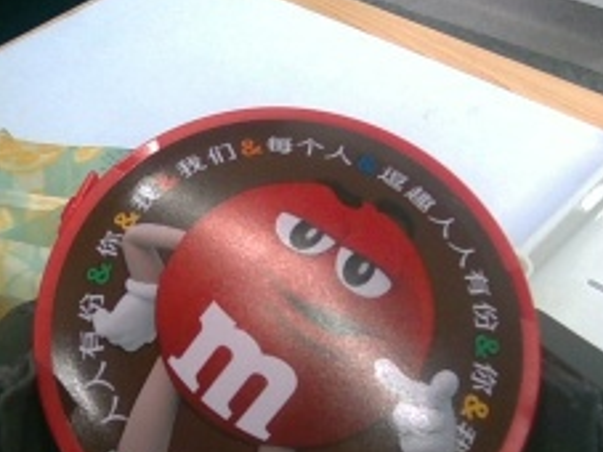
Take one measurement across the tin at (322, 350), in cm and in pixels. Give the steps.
True span ≈ 6.4 cm
Edges: (35, 350), (537, 350)
Span in the image = 537 − 35 = 502 px
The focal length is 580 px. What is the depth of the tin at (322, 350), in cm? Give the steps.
Depth = focal length × true span ÷ span in the image = 580 × 6.4 ÷ 502 = 7.4 cm
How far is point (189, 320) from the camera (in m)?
0.075
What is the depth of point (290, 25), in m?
0.427
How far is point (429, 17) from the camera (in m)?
1.553
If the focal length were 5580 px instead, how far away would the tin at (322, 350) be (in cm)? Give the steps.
Depth = focal length × true span ÷ span in the image = 5580 × 6.4 ÷ 502 = 71.1 cm
